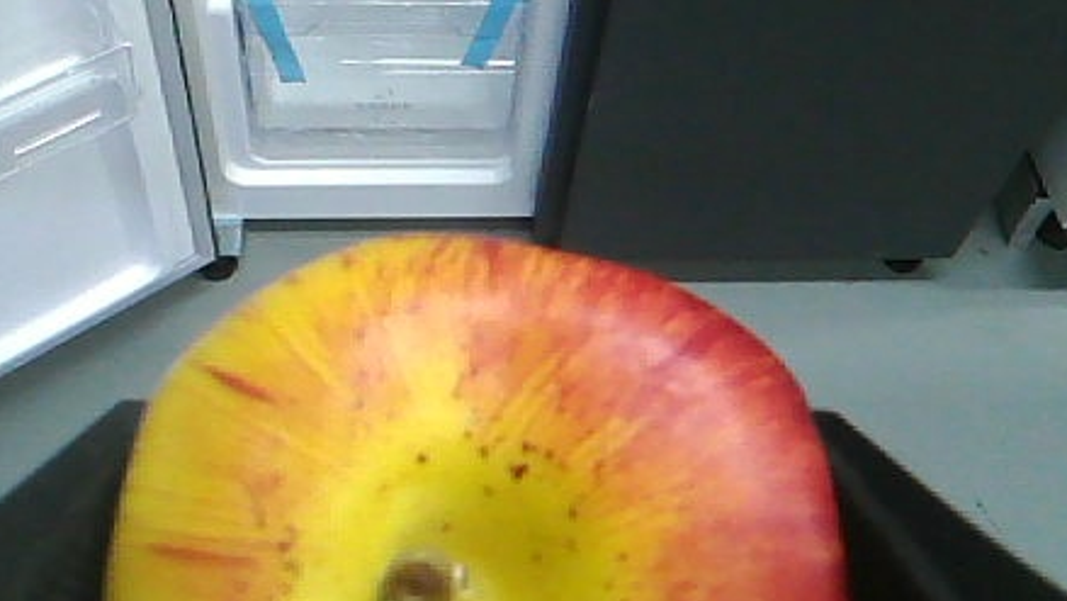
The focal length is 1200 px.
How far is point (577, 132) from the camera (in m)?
1.208
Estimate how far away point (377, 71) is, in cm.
126.1
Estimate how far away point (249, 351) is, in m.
0.101
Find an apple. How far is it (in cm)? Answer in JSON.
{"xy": [480, 524], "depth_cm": 9.6}
